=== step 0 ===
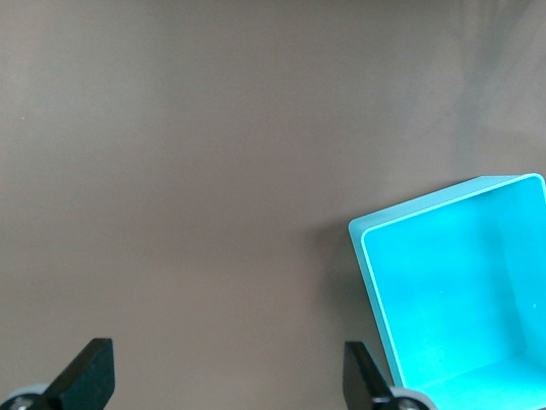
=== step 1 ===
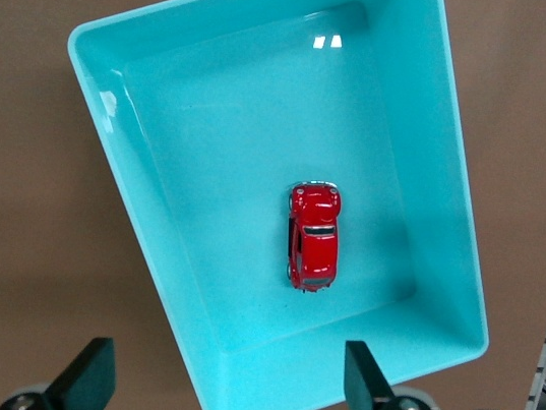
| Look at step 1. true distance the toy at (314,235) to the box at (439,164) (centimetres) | 12 |
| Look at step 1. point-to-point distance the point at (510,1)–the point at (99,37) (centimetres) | 36 |
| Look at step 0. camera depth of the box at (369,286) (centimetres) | 55 |
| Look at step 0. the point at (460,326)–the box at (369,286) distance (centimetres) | 19 |
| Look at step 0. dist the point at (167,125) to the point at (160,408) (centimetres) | 44 |
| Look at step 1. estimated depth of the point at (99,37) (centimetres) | 25 |
